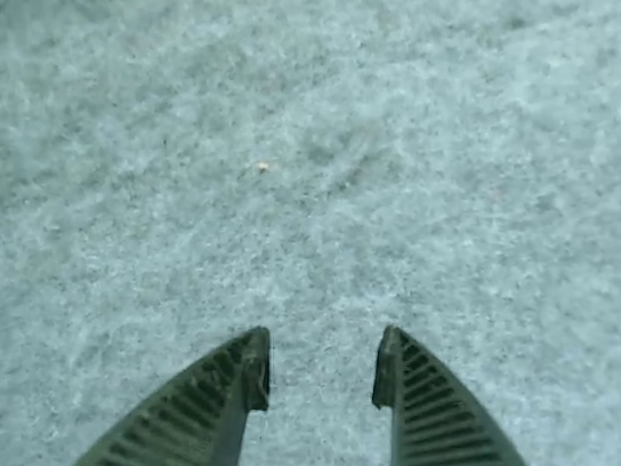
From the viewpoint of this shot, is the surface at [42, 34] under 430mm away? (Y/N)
Y.

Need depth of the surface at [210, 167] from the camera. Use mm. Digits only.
165

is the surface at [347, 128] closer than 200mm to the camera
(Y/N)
Y.

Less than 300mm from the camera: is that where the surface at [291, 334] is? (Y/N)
Y.

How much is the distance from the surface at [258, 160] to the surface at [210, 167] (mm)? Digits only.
16

